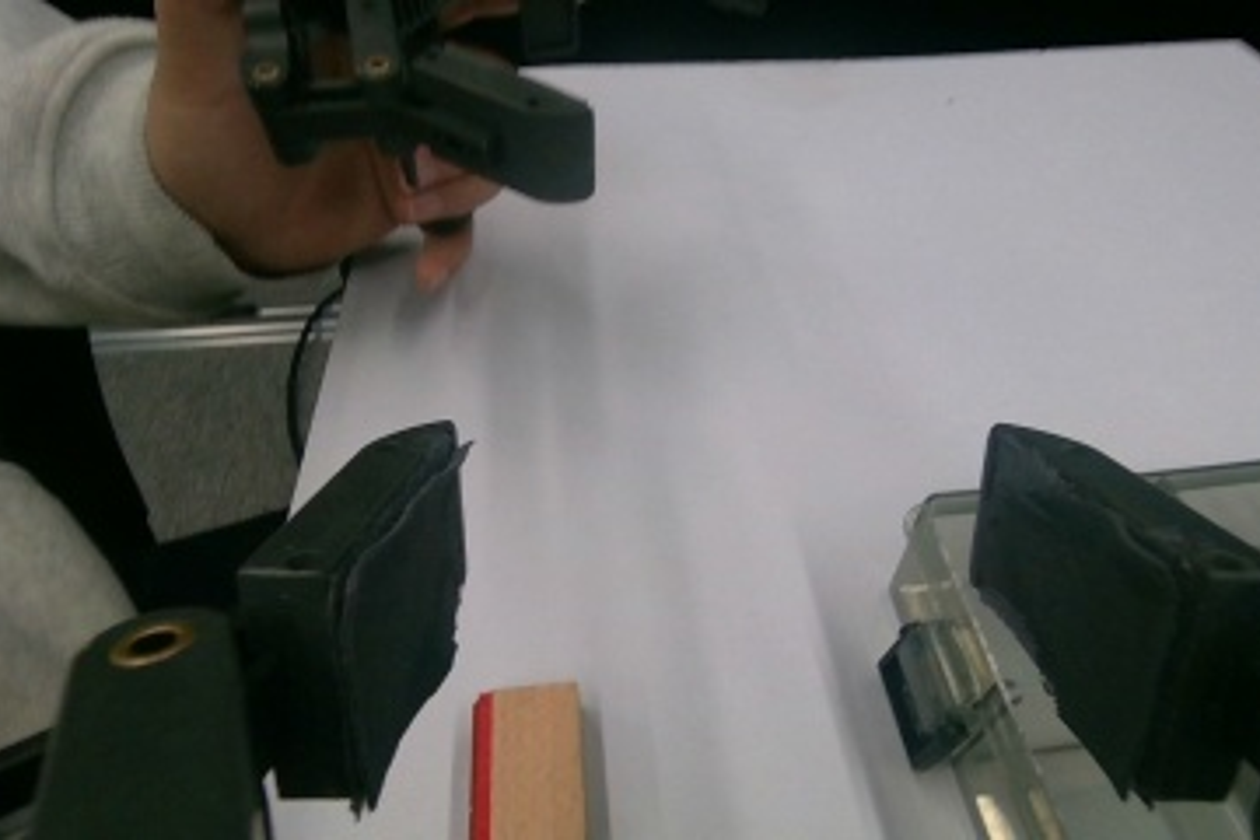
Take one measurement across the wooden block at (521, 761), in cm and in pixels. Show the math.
Actual span ≈ 2.3 cm
Edge pixels: (474, 761), (579, 761)
Span in pixels = 579 − 474 = 105 px
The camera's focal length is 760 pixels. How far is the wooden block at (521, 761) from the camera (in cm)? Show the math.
Depth = focal length × actual span ÷ span in pixels = 760 × 2.3 ÷ 105 = 16.6 cm
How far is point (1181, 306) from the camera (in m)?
0.29
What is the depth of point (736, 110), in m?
0.39
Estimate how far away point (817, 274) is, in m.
0.30
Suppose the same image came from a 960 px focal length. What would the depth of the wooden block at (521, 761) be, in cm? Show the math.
Depth = focal length × actual span ÷ span in pixels = 960 × 2.3 ÷ 105 = 21.0 cm
